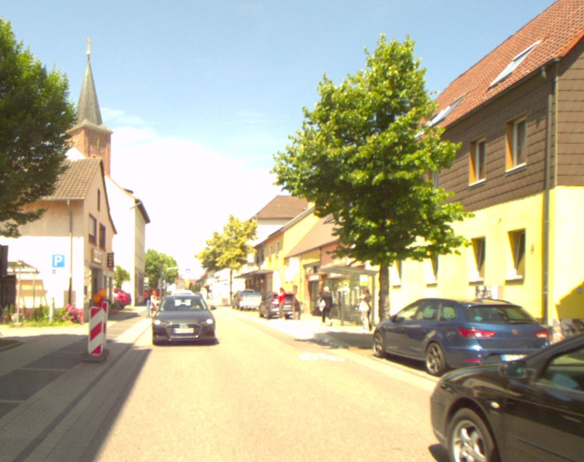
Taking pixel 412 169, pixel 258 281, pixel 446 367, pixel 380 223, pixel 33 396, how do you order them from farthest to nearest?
pixel 258 281 > pixel 380 223 > pixel 412 169 > pixel 446 367 > pixel 33 396

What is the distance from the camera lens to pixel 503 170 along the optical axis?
53.4ft

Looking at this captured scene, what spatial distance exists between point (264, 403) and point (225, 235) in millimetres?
50672

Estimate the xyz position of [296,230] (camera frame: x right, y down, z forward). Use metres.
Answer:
(-0.11, 0.08, 44.98)

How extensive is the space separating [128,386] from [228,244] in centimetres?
4770

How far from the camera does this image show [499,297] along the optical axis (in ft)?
51.2

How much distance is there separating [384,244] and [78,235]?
13.8 meters

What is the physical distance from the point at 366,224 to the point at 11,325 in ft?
49.4

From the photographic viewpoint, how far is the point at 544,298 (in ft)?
46.5

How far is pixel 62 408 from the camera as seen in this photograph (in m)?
6.44

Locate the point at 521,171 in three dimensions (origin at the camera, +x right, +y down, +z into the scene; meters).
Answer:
(5.88, -1.46, 16.04)

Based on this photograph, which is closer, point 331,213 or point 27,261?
point 331,213

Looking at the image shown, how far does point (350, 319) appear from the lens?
2524 centimetres

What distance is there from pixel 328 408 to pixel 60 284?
16.9 m

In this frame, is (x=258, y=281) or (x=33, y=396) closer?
(x=33, y=396)

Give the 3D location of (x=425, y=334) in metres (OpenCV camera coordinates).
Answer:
(2.43, 2.06, 10.59)

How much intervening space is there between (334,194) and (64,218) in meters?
12.7

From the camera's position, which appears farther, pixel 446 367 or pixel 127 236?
pixel 127 236

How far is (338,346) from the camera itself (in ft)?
52.7

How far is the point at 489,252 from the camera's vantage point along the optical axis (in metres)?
16.5

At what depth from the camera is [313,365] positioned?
1193 centimetres

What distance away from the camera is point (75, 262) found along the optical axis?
833 inches

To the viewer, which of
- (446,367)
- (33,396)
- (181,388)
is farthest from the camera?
(446,367)
